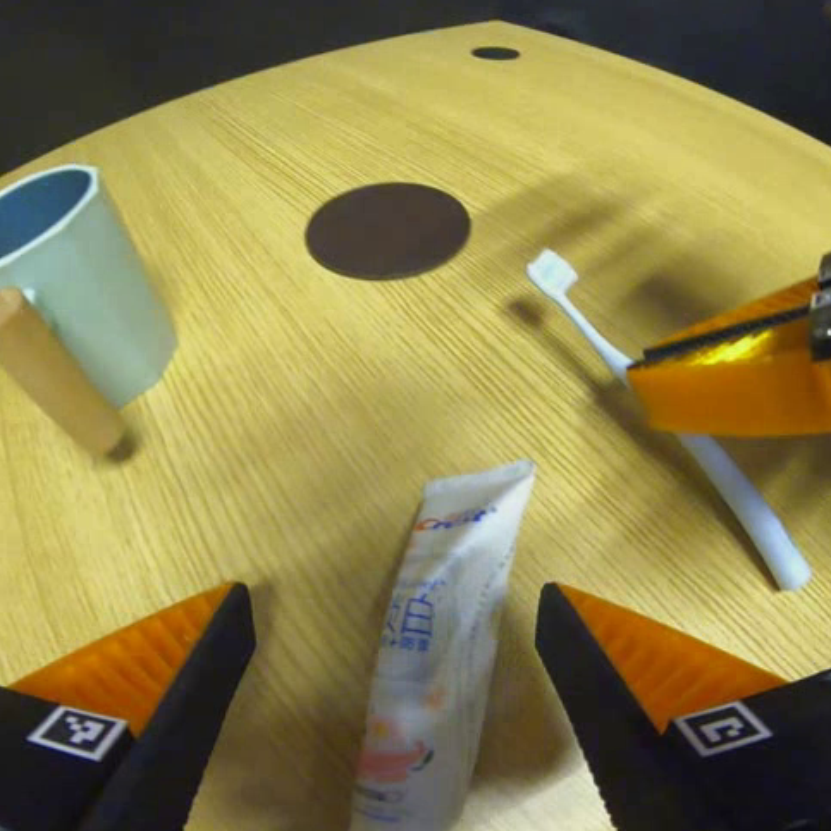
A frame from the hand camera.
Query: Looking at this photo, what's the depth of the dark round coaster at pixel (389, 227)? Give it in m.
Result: About 0.274 m.
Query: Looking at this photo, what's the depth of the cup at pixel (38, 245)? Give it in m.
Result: About 0.156 m.
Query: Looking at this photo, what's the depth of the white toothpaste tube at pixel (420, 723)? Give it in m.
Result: About 0.124 m.
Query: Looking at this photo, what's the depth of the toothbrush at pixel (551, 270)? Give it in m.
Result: About 0.198 m.
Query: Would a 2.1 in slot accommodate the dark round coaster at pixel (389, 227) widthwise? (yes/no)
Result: No.
